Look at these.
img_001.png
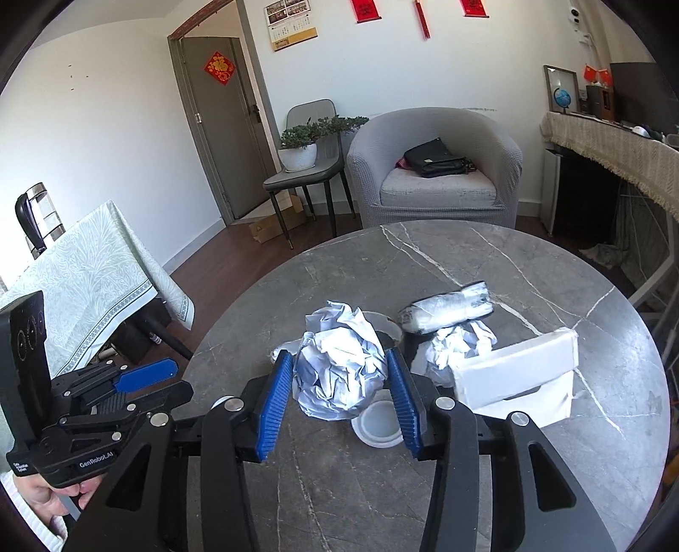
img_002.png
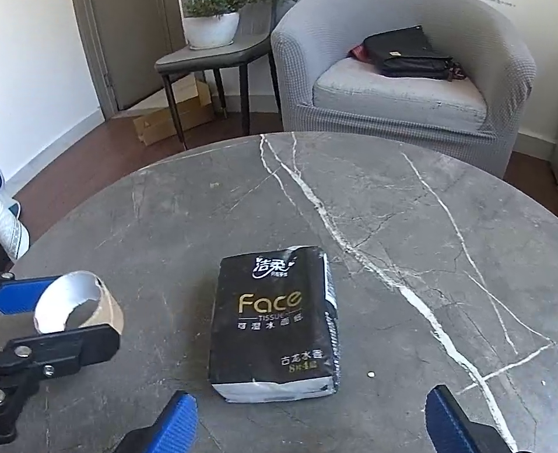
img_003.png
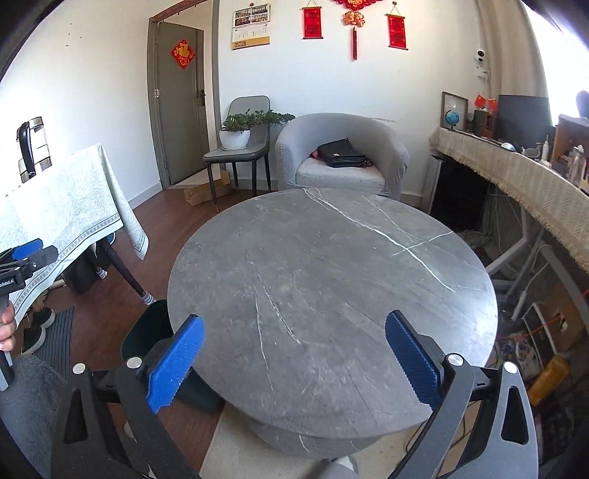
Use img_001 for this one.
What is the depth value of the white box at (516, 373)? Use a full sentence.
From where the picture was taken, the white box at (516, 373) is about 0.101 metres away.
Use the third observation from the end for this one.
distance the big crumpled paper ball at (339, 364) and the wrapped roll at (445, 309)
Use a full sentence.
distance from the big crumpled paper ball at (339, 364) to the wrapped roll at (445, 309) is roughly 0.072 metres
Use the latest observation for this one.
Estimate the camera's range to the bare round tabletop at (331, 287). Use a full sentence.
Judging by eye, the bare round tabletop at (331, 287) is 0.256 metres from the camera.
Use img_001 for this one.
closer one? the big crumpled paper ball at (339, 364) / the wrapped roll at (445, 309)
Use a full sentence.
The big crumpled paper ball at (339, 364) and the wrapped roll at (445, 309) differ in depth, and the closer of them is the big crumpled paper ball.
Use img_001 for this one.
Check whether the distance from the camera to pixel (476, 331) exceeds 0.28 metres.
No
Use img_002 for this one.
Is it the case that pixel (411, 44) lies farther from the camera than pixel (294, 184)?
Yes
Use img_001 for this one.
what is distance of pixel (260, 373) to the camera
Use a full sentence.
The picture puts pixel (260, 373) at a depth of 0.209 metres.
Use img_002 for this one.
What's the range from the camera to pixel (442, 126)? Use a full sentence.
The distance between the camera and pixel (442, 126) comes out to 0.866 metres.
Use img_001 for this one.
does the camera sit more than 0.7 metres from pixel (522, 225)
Yes
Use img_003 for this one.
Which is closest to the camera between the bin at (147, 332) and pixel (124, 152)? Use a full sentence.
Between the bin at (147, 332) and pixel (124, 152), the one closer to the camera is the bin at (147, 332).
